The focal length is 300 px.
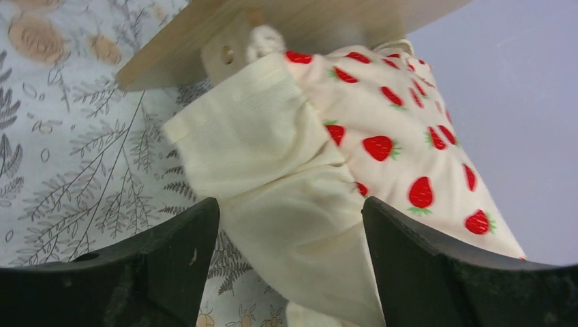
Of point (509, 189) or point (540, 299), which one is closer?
point (540, 299)

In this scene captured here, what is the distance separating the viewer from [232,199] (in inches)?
5.79

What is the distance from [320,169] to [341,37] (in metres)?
0.20

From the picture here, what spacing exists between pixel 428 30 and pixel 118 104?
0.65m

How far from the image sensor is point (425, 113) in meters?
0.19

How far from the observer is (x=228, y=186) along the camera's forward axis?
5.70 inches

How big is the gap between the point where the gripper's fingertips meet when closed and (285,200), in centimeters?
0.3

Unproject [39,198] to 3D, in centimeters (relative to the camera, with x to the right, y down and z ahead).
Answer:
(-14.4, 1.8, 16.7)

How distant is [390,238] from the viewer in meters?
0.11

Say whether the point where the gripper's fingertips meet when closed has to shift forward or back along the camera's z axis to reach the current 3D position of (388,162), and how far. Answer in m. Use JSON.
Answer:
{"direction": "forward", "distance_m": 0.021}

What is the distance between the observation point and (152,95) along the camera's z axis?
0.771ft

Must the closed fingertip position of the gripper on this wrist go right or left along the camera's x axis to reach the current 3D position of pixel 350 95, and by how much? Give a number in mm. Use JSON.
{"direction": "right", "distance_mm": 33}

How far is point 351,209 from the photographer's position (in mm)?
164

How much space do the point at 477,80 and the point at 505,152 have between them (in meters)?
0.15

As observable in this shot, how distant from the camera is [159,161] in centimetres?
22.8

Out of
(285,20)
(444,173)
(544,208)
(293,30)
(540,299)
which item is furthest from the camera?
(544,208)

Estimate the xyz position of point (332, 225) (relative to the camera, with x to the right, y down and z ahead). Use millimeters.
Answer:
(22, 31, 155)

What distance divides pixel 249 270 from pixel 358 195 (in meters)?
0.15

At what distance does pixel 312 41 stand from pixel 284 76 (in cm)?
14.3

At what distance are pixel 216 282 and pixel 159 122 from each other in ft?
0.46

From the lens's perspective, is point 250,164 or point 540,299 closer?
point 540,299

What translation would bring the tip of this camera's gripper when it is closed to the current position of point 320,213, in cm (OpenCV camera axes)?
(1.6, 0.6, 0.5)

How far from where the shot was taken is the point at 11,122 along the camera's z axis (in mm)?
164

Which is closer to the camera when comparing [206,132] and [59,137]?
[206,132]

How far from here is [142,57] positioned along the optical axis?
18.6 cm

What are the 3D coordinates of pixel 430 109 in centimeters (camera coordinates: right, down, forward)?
(9.6, -4.0, 20.4)

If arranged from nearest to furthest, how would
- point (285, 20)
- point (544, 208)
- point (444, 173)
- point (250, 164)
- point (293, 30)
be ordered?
1. point (250, 164)
2. point (444, 173)
3. point (285, 20)
4. point (293, 30)
5. point (544, 208)
